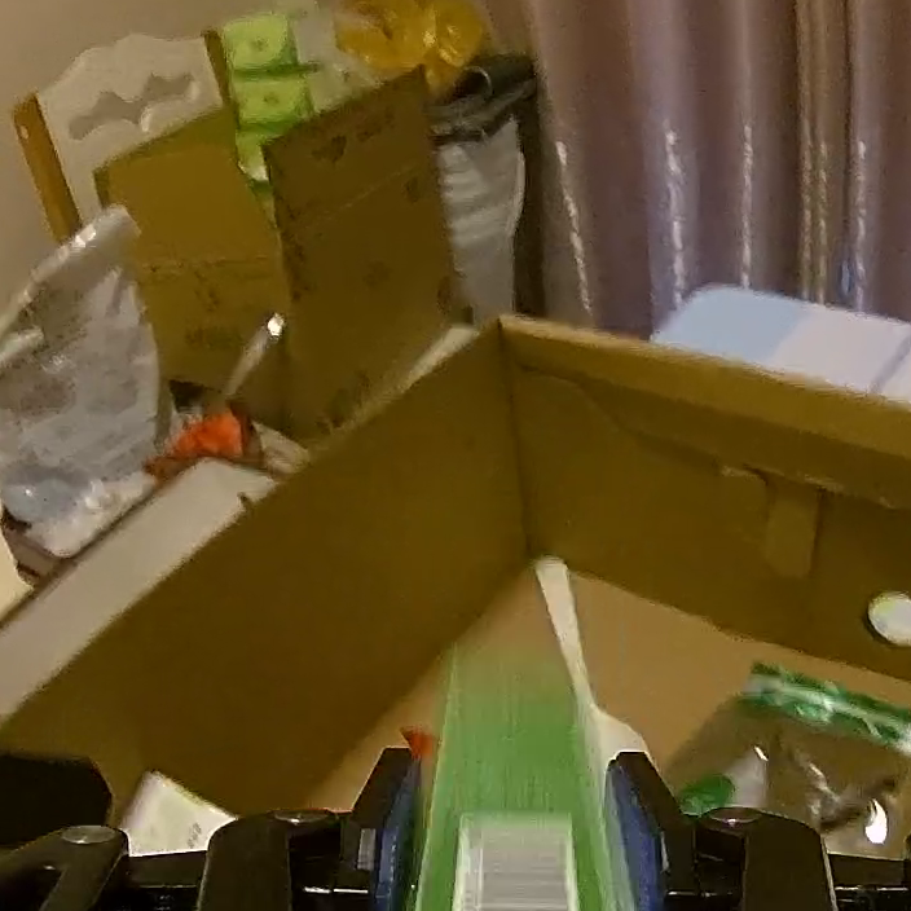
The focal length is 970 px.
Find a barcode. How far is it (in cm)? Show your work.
Pixel: (518, 901)
Edges: (456, 898), (576, 898)
Size in pixels = 576 - 456 = 120 px
Physical size ~ 1.4 cm
Depth = focal length * physical size / size in pixels = 970 * 1.4 / 120 = 11.3 cm
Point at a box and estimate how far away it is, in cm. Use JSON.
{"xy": [726, 515], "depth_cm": 38.1}
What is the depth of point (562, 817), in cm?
11.9
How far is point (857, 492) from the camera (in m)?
0.336
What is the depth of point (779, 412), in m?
0.338
